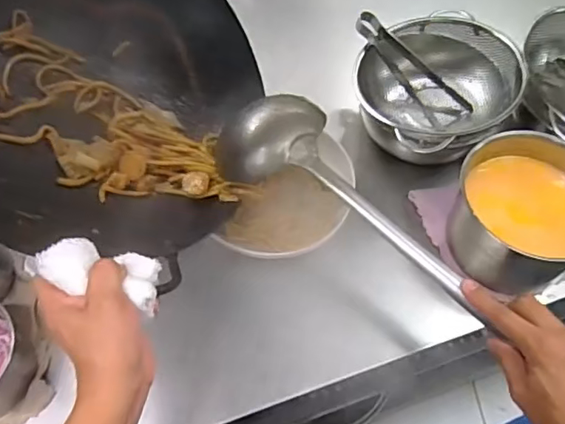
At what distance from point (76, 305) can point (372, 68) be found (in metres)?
0.519

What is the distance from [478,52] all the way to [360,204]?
0.345 meters

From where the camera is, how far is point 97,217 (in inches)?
21.99

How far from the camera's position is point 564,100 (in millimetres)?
779

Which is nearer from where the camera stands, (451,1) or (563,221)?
(563,221)

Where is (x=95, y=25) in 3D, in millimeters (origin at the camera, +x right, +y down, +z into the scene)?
(-225, -224, 653)

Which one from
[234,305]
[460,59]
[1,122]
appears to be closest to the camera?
[1,122]

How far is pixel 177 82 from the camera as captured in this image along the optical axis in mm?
705

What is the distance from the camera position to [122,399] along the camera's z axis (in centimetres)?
40.7

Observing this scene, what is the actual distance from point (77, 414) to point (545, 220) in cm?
52.5

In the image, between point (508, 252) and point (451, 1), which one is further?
point (451, 1)

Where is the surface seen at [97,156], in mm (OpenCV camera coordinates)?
(-208, -62, 611)

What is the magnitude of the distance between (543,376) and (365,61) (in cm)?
47.9

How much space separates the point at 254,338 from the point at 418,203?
0.917 feet

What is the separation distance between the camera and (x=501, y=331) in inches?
19.06

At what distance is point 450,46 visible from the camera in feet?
2.450

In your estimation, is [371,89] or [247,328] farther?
[371,89]

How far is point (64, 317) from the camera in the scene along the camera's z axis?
0.422 m

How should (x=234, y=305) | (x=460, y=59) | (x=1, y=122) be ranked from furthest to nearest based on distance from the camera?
(x=460, y=59), (x=234, y=305), (x=1, y=122)

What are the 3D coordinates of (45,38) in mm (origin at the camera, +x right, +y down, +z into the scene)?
(-273, -200, 629)

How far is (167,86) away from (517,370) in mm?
523

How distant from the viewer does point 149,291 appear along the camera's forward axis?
444 millimetres

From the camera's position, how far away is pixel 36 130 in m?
0.586
